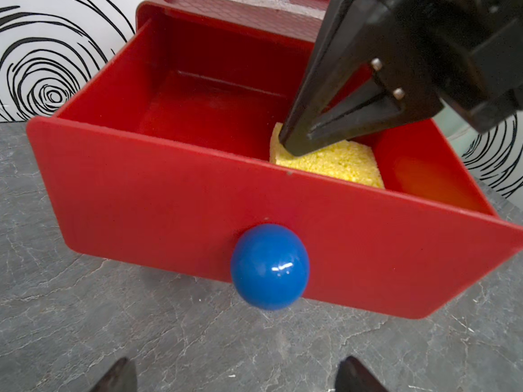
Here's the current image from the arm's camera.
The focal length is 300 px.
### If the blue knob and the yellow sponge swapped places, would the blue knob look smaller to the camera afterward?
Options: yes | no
yes

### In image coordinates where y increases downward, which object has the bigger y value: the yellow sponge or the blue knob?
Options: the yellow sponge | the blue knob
the blue knob

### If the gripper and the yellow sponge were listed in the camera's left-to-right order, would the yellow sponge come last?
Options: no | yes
yes

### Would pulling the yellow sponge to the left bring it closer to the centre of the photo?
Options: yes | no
yes

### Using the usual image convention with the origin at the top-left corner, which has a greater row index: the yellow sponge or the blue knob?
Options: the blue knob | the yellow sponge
the blue knob

